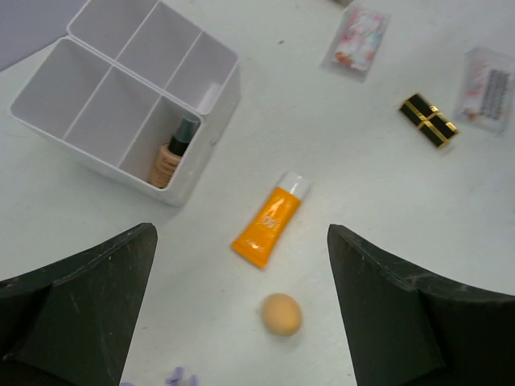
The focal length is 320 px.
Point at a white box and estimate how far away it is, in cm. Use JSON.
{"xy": [134, 68], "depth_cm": 35.1}
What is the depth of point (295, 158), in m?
0.405
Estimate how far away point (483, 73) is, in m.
0.435
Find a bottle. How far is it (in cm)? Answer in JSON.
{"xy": [170, 153], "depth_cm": 34.6}
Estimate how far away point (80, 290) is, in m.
0.088
